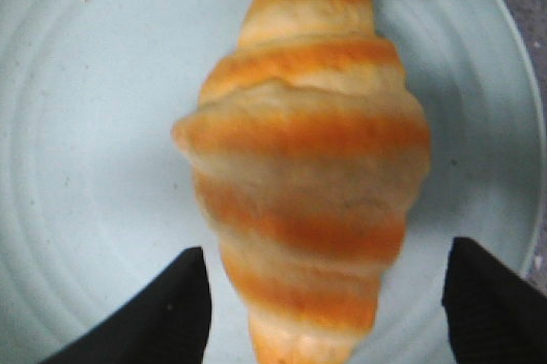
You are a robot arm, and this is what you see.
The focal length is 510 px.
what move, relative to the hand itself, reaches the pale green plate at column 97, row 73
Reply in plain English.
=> In the end effector's own frame, reaching the pale green plate takes a move of 8.0 centimeters left, 3.2 centimeters up and 7.5 centimeters forward.
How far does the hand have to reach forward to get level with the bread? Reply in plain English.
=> Counting only the direction the gripper points, the bread is ahead of the jaw tips by 3.4 centimeters.
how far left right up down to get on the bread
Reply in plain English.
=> The gripper is lined up with the bread once it moves 0.8 centimeters left and 2.2 centimeters up.
